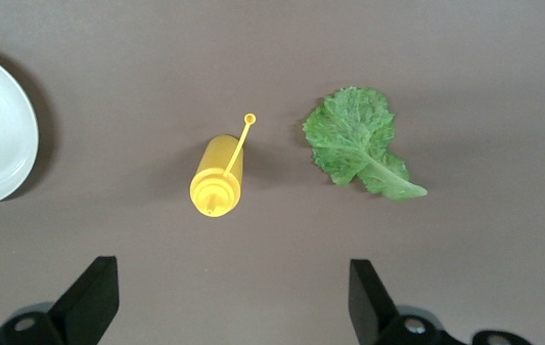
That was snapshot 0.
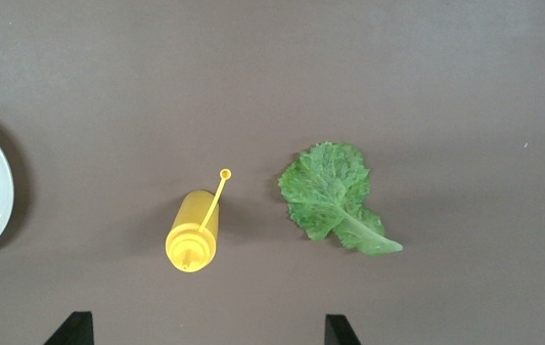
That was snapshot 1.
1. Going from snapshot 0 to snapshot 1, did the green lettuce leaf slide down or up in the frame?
down
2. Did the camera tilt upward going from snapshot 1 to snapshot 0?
no
